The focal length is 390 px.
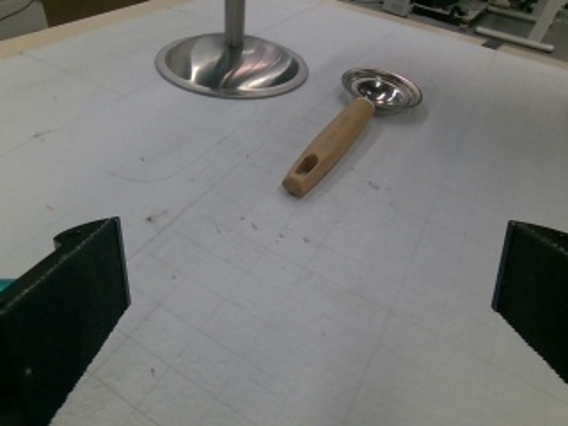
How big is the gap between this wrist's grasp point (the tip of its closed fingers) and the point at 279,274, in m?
0.09

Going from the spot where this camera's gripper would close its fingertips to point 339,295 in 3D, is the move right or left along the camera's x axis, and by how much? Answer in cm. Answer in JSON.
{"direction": "right", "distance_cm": 2.2}

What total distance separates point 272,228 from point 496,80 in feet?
1.29

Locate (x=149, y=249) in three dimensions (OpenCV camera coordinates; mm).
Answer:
(-70, 19, 200)

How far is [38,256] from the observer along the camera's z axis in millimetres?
185

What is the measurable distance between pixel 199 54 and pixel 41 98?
149 millimetres

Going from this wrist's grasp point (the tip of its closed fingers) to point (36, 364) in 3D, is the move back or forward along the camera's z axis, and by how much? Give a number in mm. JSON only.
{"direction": "back", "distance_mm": 54}

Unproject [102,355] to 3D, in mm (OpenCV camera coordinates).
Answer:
(-74, 58, 153)

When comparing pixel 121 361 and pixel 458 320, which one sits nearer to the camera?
pixel 121 361

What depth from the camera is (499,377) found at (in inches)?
6.85

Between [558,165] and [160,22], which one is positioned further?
[160,22]

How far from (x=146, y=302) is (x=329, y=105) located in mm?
254

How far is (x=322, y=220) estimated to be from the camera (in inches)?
9.31

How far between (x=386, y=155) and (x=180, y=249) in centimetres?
18.2

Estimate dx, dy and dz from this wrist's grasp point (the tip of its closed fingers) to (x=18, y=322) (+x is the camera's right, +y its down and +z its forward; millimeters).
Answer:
(-46, 9, -57)

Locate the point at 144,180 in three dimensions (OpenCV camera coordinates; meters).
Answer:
(-0.088, -0.021, 0.241)

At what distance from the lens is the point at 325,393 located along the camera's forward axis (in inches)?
6.16

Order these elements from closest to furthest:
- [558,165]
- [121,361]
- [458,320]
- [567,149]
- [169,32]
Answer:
[121,361] → [458,320] → [558,165] → [567,149] → [169,32]

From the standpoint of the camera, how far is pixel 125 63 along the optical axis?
36.9 centimetres

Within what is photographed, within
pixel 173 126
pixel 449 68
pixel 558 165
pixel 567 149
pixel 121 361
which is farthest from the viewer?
pixel 449 68

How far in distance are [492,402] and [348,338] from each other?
0.211 ft

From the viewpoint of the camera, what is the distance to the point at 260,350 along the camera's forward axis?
166 mm

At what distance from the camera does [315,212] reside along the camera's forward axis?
241mm

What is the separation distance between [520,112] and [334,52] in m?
0.21

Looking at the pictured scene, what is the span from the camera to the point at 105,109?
0.986 feet

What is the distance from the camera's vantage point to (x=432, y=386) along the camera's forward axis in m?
0.17

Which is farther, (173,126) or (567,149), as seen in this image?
(567,149)
